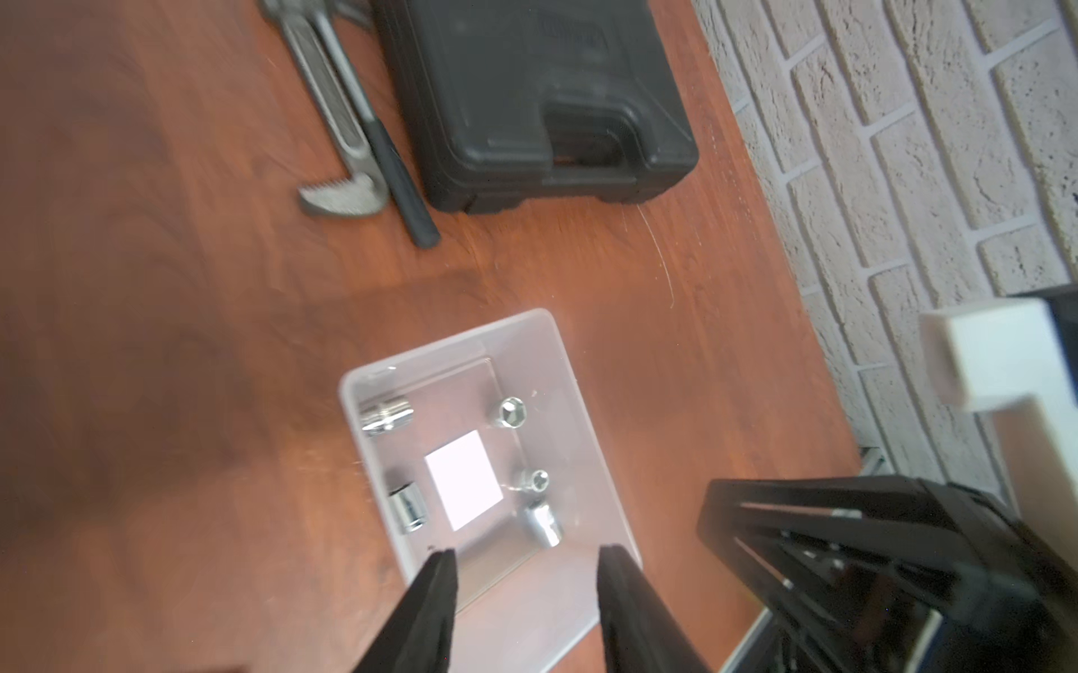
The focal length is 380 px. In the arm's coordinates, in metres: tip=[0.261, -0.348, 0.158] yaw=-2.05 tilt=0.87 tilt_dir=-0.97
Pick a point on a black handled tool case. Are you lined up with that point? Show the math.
Black handled tool case: pixel (537, 98)
Where the gripper would land if it went straight down: (410, 502)
Gap right in the picture ≈ 0.048 m
Gap up in the picture ≈ 0.233 m
Picture right, in the arm's axes = (cos(yaw), sin(yaw)) = (cos(-2.05), sin(-2.05)) = (-0.461, -0.887)
Picture up, in the arm's axes = (-sin(yaw), cos(yaw)) = (0.887, -0.461)
Move = gap right · picture right + gap up · picture up = 0.048 · (-0.461, -0.887) + 0.233 · (0.887, -0.461) = (0.185, -0.150) m
Target = tip + move = (0.261, -0.348) + (0.185, -0.150) = (0.446, -0.498) m
Length of the move = √(0.185² + (-0.150)²) = 0.238 m
Lined up (within 0.02 m)? 0.238 ≥ 0.02, so no
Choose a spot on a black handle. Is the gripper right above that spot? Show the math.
Black handle: pixel (399, 184)
Where the gripper would land if it went straight down: (410, 502)
Gap right in the picture ≈ -0.024 m
Gap up in the picture ≈ 0.181 m
Picture right, in the arm's axes = (cos(yaw), sin(yaw)) = (cos(-2.05), sin(-2.05)) = (-0.461, -0.887)
Picture up, in the arm's axes = (-sin(yaw), cos(yaw)) = (0.887, -0.461)
Move = gap right · picture right + gap up · picture up = -0.024 · (-0.461, -0.887) + 0.181 · (0.887, -0.461) = (0.172, -0.062) m
Target = tip + move = (0.261, -0.348) + (0.172, -0.062) = (0.433, -0.410) m
Length of the move = √(0.172² + (-0.062)²) = 0.183 m
Lined up (within 0.02 m)? 0.183 ≥ 0.02, so no
